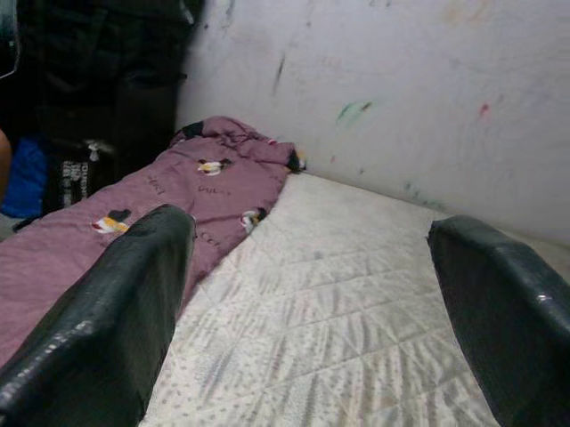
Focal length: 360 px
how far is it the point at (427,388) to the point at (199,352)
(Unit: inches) 14.8
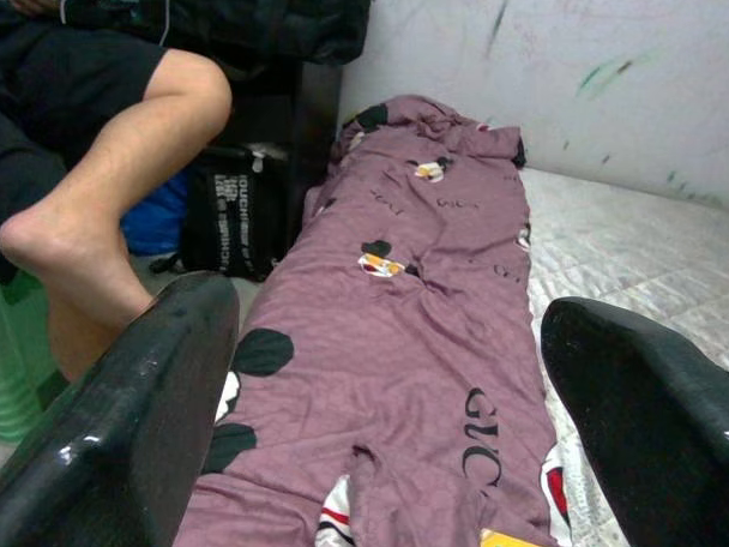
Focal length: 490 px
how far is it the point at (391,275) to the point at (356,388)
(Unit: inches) 9.9
